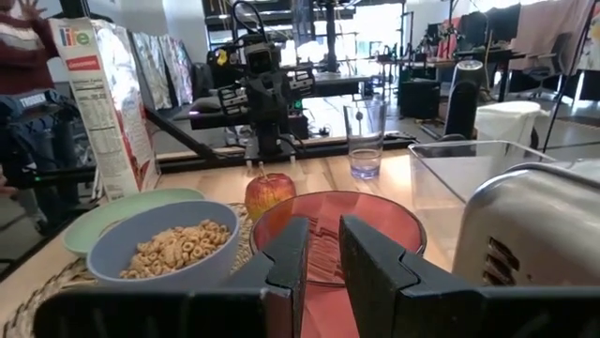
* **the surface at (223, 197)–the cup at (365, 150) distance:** 11 in
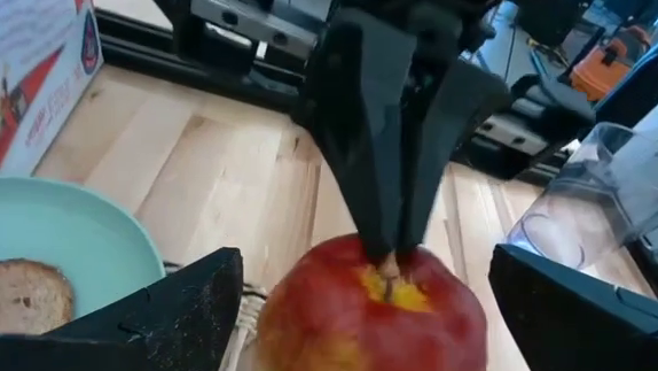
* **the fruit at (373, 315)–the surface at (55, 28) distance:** 13 in
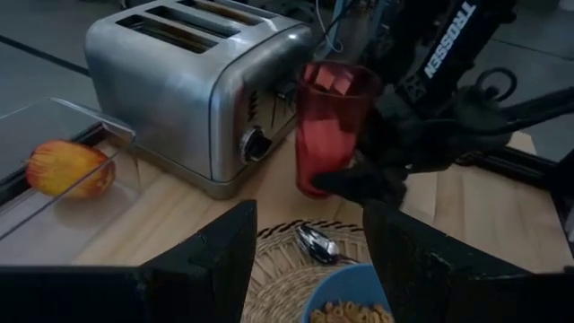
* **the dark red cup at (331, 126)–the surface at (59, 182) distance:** 13 in
